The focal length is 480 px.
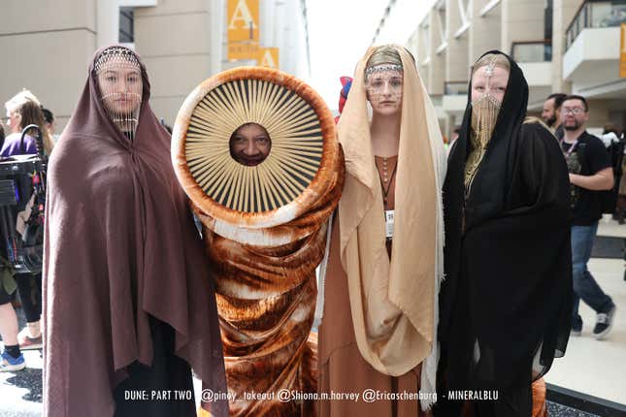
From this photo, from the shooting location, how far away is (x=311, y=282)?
191cm

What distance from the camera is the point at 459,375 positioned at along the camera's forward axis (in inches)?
74.3

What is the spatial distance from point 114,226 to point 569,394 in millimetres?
2540

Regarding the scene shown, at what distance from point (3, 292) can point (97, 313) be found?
1786mm

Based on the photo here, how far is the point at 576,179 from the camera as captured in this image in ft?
10.8

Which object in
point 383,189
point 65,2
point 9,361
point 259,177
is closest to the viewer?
point 259,177

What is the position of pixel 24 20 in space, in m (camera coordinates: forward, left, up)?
(4.93, 2.94, 1.91)

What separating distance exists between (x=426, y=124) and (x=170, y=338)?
50.5 inches

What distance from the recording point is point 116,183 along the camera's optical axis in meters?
1.68

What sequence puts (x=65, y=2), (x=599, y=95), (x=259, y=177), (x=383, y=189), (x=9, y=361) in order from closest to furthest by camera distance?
(x=259, y=177) < (x=383, y=189) < (x=9, y=361) < (x=65, y=2) < (x=599, y=95)

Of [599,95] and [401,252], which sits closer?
[401,252]

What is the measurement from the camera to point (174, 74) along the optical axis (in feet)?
28.3

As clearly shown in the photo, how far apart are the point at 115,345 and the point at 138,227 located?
0.41 metres

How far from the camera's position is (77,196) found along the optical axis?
1.66 metres

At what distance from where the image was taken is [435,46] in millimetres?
28062

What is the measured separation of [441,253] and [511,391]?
59 cm

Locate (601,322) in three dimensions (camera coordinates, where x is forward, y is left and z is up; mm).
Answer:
(3621, -2160, -855)

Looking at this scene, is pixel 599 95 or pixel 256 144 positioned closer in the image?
pixel 256 144

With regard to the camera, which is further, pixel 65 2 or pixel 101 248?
pixel 65 2

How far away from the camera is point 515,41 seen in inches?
626

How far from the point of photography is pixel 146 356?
1.68m

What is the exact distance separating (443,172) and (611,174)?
2.00m

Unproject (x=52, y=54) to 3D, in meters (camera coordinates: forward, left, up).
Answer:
(4.94, 2.66, 1.57)
